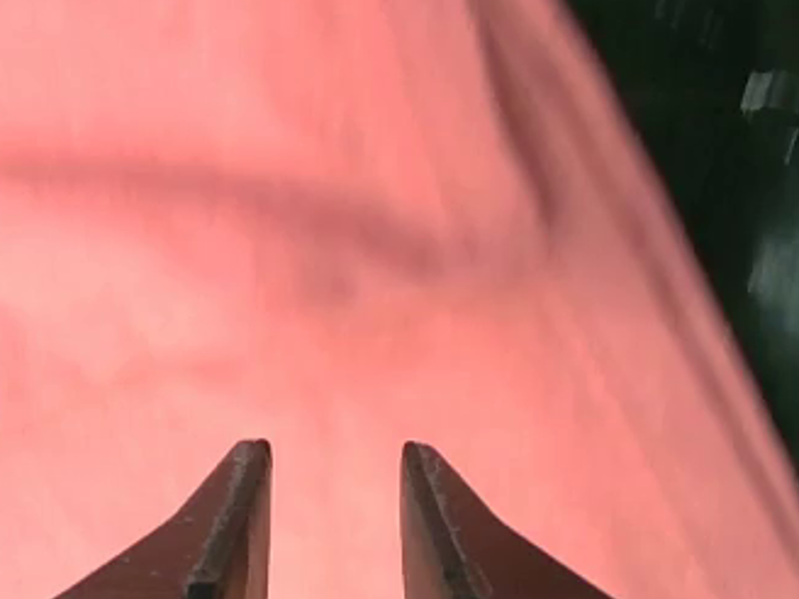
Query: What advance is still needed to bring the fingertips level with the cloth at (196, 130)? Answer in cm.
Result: 7.5 cm along the approach axis.
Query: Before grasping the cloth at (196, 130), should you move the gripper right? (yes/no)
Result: no
